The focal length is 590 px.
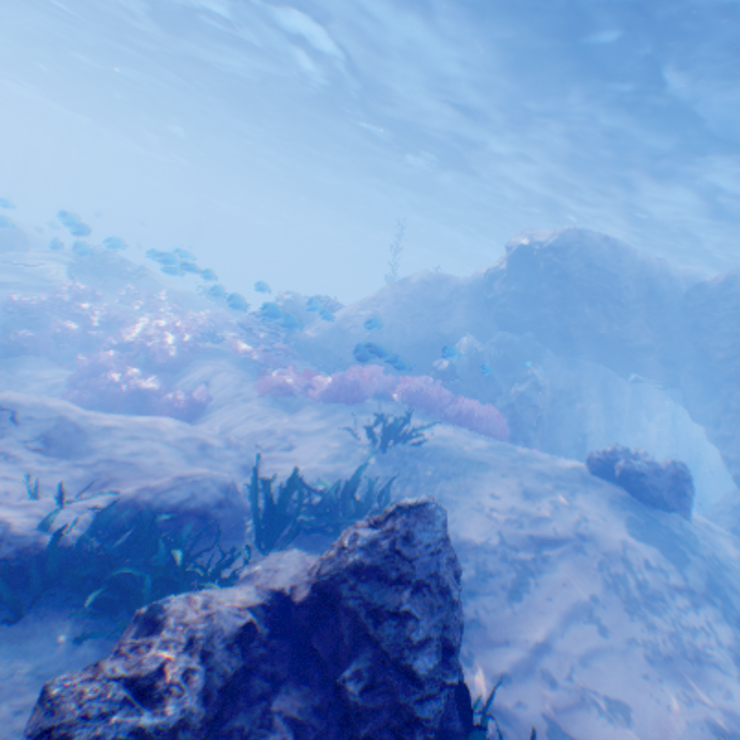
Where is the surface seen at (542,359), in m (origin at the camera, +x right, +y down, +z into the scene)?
(5.63, -0.36, 18.48)

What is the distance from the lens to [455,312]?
63.5 ft

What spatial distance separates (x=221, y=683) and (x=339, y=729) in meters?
0.95

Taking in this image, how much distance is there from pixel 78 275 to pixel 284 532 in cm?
2074

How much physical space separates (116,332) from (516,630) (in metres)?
18.0

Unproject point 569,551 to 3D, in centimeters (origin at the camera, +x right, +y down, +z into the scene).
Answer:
(295, 261, 852)

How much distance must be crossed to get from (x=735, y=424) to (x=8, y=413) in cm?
1737

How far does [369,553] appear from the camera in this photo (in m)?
4.52

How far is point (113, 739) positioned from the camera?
10.9 feet

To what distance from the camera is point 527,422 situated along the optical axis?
1574 cm

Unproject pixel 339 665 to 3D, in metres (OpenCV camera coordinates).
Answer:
(-0.18, 2.13, 4.59)

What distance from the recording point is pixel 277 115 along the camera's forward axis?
102 ft

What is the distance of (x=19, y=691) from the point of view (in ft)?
16.8

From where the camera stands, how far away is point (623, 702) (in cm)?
646

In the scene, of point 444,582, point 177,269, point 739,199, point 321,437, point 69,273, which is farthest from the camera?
point 69,273

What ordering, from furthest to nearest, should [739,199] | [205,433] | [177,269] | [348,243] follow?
1. [348,243]
2. [739,199]
3. [177,269]
4. [205,433]

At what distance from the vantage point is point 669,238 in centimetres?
2694

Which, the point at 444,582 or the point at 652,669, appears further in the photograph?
the point at 652,669

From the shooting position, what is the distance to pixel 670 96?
50.2 ft

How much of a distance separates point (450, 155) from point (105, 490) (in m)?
23.7

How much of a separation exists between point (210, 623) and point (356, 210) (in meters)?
46.8

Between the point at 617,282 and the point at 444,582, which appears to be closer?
the point at 444,582
